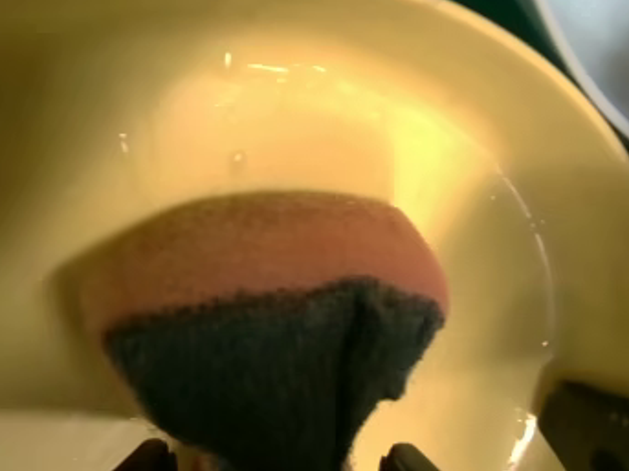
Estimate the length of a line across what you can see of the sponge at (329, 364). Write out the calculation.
True size ≈ 3.9 cm
Edge pixels: (179, 441), (446, 305)
Apparent size = √((446 - 179)² + (441 - 305)²) = 300 px
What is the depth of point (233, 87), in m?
0.09
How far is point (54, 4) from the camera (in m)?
0.07
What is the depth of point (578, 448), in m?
0.13
